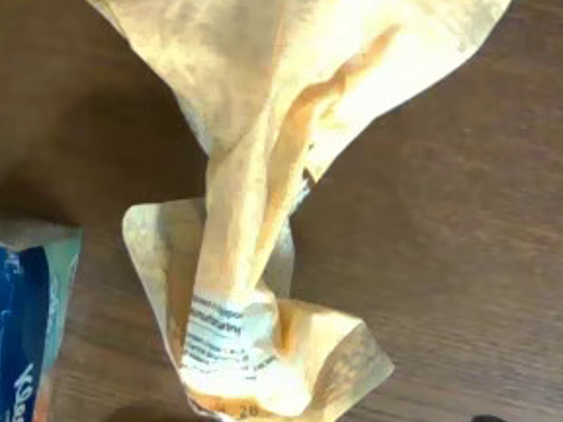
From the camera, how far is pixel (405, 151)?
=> 25.7 cm
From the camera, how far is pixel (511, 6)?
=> 25.8 cm
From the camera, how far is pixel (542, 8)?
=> 25.9 cm
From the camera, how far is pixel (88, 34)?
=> 24.7 cm
